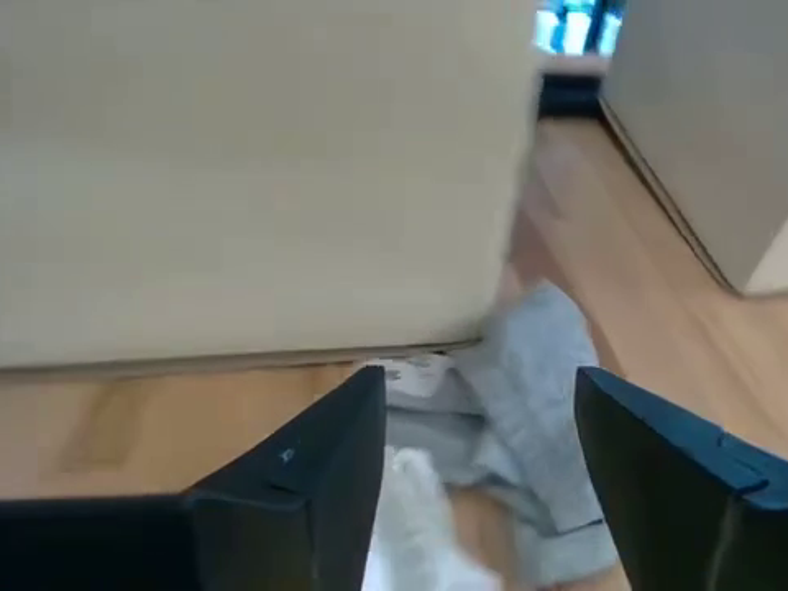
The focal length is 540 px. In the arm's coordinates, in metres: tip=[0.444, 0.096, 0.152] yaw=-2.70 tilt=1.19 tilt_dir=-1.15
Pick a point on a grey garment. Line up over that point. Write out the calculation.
Grey garment: pixel (503, 448)
Going straight down, the gripper lands: below the picture
Error right in the picture ≈ 0.029 m
Error up in the picture ≈ 0.075 m
Picture right, in the arm's axes = (cos(yaw), sin(yaw)) = (cos(-2.70), sin(-2.70)) = (-0.904, -0.427)
Picture up, in the arm's axes = (-sin(yaw), cos(yaw)) = (0.427, -0.904)
Move = error right · picture right + error up · picture up = 0.029 · (-0.904, -0.427) + 0.075 · (0.427, -0.904) = (0.006, -0.080) m
Goal = tip + move = (0.444, 0.096) + (0.006, -0.080) = (0.450, 0.016) m
Length of the move = √(0.006² + (-0.080)²) = 0.080 m
Lined up before moving (within 0.02 m)? 0.080 ≥ 0.02, so no
